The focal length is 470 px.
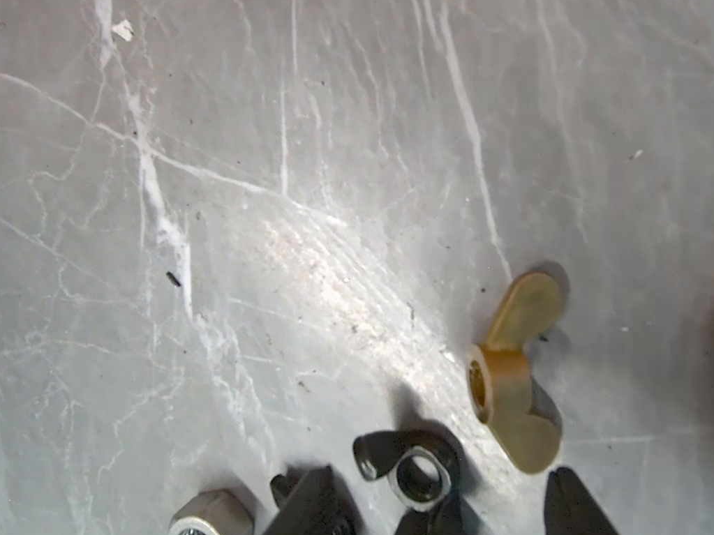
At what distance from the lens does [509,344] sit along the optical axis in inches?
4.44

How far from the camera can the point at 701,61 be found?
0.091 meters

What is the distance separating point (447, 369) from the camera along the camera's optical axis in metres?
0.133

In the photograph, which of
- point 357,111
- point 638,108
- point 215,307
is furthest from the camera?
point 215,307

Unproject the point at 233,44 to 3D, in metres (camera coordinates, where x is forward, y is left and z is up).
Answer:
(0.140, 0.035, 0.061)

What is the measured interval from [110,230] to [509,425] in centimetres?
14.1

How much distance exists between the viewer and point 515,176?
114mm

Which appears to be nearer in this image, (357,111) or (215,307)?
(357,111)

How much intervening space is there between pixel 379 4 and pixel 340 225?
0.057 m

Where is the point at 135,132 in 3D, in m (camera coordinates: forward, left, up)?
(0.162, 0.069, 0.041)

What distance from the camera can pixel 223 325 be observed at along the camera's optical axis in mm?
162

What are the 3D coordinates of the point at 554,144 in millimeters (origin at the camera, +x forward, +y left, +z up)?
(108, -49, 29)

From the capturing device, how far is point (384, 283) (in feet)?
0.445

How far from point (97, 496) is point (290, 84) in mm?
163

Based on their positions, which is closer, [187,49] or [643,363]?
[643,363]

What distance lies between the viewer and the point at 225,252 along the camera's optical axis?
156 mm

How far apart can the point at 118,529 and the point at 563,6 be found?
224mm

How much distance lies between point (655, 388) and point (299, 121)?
11.6 centimetres

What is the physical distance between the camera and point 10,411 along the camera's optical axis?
21.3 centimetres

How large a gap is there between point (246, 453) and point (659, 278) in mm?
137

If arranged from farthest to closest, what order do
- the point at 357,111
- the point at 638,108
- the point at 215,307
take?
the point at 215,307 → the point at 357,111 → the point at 638,108

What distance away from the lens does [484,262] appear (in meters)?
0.122

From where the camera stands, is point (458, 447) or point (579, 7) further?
point (458, 447)
